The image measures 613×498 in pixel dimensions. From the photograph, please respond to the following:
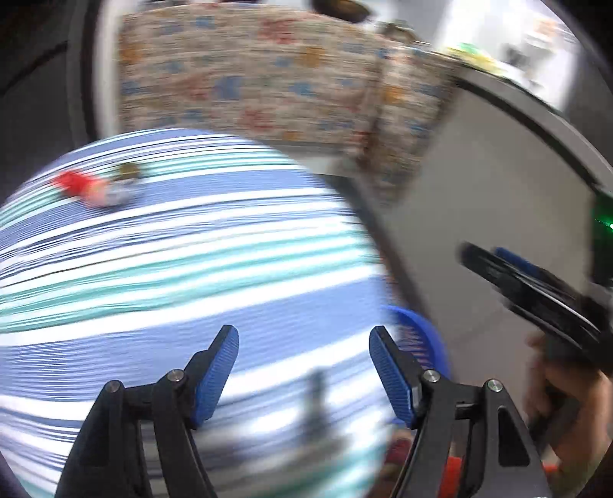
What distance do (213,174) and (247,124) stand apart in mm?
619

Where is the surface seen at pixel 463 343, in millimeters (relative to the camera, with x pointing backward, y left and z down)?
(-547, -472, 233)

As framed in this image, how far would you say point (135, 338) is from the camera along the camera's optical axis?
136 millimetres

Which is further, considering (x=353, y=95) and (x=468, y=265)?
(x=353, y=95)

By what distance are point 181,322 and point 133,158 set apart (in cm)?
29.1

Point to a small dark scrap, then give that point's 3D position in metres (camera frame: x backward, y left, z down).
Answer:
(128, 171), at (-0.208, 0.208, -0.109)

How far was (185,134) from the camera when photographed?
1.133 feet

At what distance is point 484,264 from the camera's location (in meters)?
0.14

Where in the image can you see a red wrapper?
[78,184]

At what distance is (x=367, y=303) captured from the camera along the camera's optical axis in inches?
8.39

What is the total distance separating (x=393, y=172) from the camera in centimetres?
75.3

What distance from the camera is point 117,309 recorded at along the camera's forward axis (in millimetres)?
143

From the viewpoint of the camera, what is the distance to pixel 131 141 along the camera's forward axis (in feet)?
0.98

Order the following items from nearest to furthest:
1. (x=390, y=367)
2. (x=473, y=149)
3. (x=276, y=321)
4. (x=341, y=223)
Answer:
(x=390, y=367) < (x=276, y=321) < (x=341, y=223) < (x=473, y=149)

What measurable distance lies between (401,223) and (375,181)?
0.19 meters

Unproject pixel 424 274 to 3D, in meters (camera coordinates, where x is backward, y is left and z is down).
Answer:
(-0.712, -0.405, 0.035)

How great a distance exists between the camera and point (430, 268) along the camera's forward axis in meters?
0.69

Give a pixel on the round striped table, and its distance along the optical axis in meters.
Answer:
(191,249), 0.200 meters

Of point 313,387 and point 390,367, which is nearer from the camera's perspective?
point 390,367

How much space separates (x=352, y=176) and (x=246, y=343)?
108.1 cm
